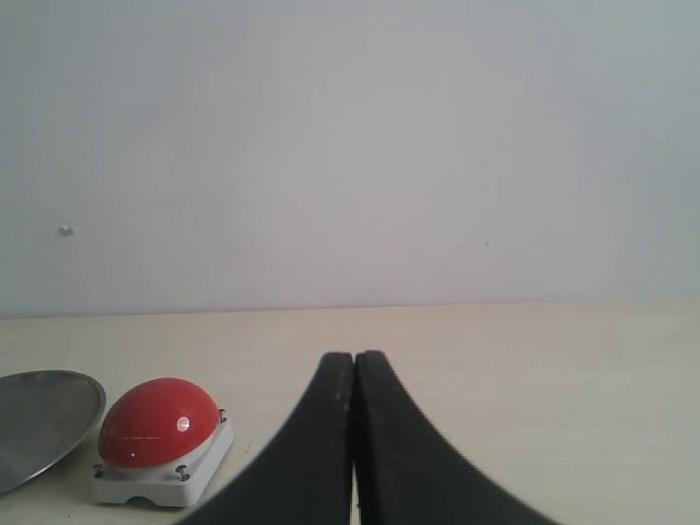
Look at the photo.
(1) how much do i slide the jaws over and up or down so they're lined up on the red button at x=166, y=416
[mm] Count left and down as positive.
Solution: [134, 190]
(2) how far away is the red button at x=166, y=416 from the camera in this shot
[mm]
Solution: 405
